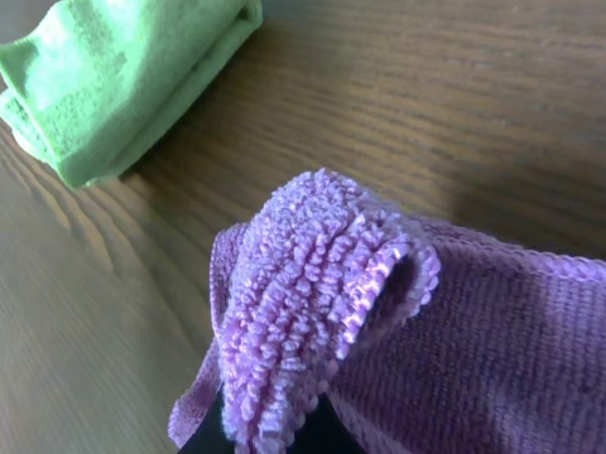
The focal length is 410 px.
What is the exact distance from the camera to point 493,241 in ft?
0.435

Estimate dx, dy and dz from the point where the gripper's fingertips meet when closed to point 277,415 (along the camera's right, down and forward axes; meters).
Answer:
(0.005, -0.005, -0.030)

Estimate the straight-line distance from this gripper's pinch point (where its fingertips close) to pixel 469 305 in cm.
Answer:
6.6

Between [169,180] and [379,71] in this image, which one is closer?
[379,71]

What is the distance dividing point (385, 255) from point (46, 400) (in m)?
0.247

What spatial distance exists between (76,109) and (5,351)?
0.579 feet

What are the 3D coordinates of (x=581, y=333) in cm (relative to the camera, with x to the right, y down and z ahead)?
(7.2, 2.8, 11.4)

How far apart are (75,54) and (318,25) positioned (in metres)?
0.148

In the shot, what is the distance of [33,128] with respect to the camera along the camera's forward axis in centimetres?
22.7

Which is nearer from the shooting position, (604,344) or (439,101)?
(604,344)

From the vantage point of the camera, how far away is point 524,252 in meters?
0.123

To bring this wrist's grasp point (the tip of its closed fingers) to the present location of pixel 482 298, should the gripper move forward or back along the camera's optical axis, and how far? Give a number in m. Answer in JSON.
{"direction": "forward", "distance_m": 0.029}

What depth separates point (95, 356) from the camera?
8.58 inches

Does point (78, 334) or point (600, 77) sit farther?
point (78, 334)

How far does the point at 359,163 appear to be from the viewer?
17.2 cm

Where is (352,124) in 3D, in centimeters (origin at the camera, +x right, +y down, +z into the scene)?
(2.1, -4.4, 17.9)

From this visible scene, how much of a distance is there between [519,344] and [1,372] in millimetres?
306

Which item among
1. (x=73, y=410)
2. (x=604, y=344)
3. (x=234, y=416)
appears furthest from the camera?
(x=73, y=410)

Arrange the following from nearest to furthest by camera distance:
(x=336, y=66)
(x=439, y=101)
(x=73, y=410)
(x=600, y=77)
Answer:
(x=600, y=77) < (x=439, y=101) < (x=336, y=66) < (x=73, y=410)

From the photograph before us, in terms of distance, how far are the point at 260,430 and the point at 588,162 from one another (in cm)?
13.0

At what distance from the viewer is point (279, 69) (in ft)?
0.686

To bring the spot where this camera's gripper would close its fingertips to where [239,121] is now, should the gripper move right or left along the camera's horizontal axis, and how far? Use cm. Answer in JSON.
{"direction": "left", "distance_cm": 2.4}

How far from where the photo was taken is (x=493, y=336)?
0.396 ft

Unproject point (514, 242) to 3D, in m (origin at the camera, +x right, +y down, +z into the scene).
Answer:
(0.067, 0.005, 0.138)

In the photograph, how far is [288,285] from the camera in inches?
3.01

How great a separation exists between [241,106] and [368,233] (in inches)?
6.21

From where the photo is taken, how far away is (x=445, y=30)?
17.0cm
